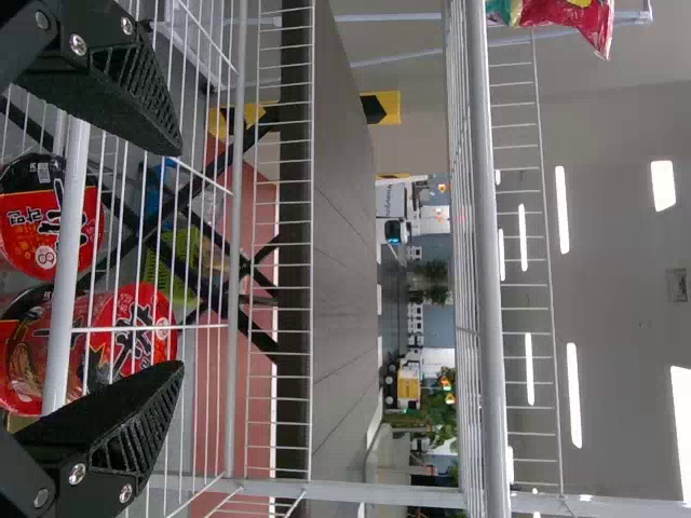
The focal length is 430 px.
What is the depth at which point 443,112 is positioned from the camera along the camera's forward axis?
159.0cm
